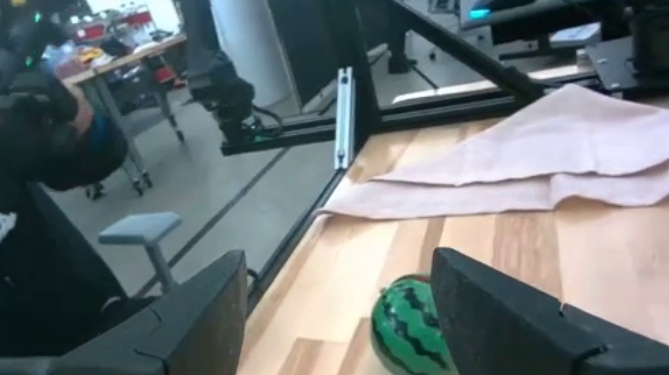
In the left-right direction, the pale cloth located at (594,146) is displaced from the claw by 0.28 m right.
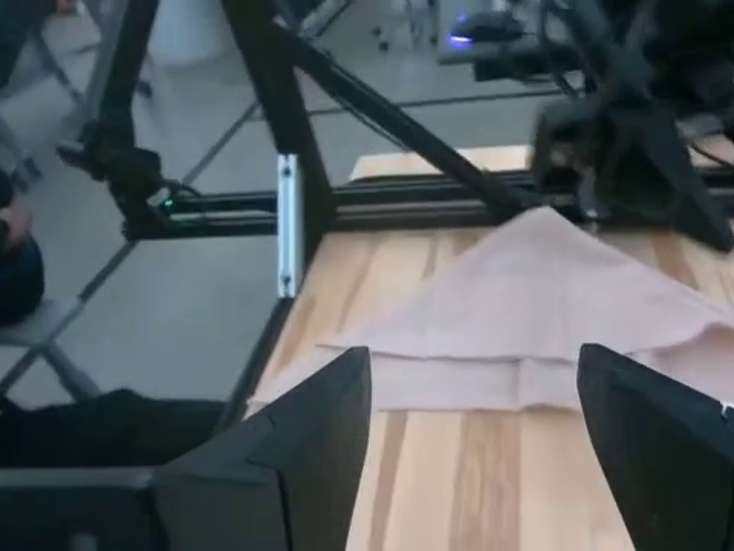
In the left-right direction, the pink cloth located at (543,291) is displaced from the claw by 0.10 m right.
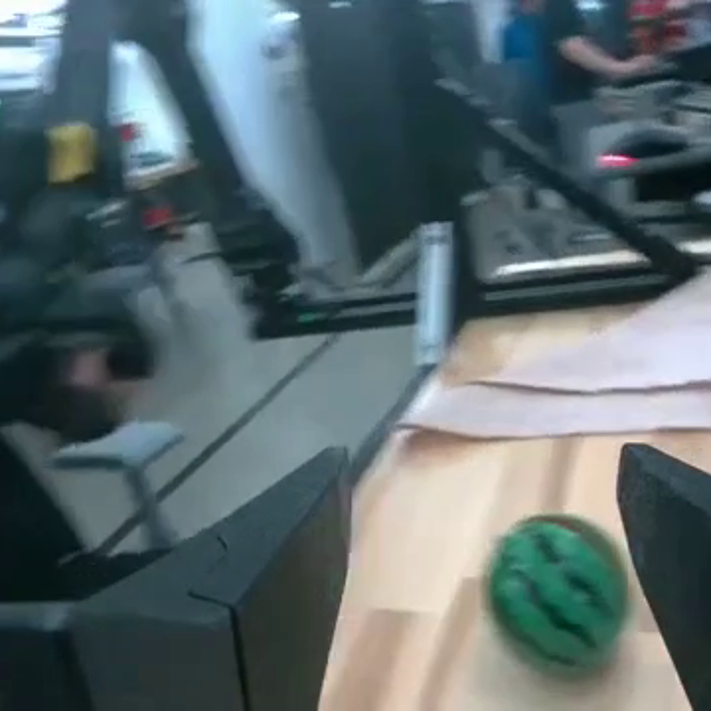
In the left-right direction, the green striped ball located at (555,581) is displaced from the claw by 0.04 m right.
